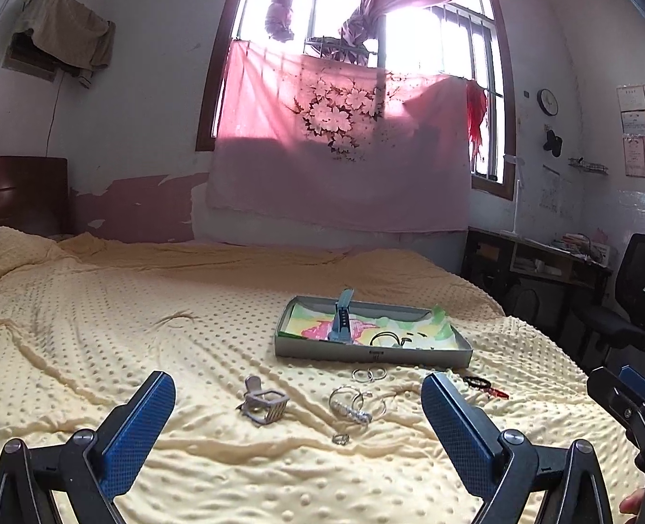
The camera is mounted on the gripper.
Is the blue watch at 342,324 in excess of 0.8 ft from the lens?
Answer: Yes
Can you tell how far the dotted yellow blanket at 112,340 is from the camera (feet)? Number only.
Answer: 1.2
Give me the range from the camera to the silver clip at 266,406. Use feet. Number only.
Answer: 1.0
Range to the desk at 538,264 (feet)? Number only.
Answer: 4.0
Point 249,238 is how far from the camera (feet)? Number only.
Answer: 4.7
